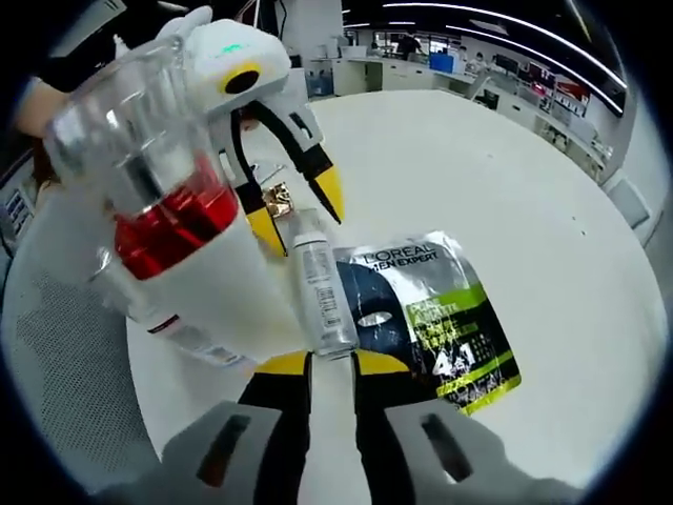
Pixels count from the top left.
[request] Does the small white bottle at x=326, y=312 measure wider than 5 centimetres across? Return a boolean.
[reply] False
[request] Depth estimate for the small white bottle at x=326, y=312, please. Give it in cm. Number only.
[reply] 13.1
